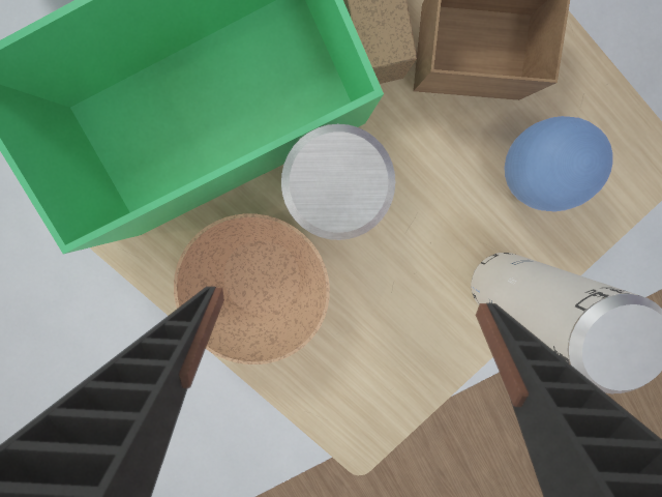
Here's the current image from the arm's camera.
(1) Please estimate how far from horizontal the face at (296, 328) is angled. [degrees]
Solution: 63
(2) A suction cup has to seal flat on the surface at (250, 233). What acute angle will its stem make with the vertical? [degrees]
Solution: 55
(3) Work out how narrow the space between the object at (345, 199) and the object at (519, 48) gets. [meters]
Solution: 0.070
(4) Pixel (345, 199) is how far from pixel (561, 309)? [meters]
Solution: 0.132
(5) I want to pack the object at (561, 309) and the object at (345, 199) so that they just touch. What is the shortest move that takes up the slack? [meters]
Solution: 0.111
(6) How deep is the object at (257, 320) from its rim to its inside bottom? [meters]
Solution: 0.043
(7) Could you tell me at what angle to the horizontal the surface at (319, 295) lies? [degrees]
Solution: 68
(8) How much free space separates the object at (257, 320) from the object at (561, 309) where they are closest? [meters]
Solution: 0.119
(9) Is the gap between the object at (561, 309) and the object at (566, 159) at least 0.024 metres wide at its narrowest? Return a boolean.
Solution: True
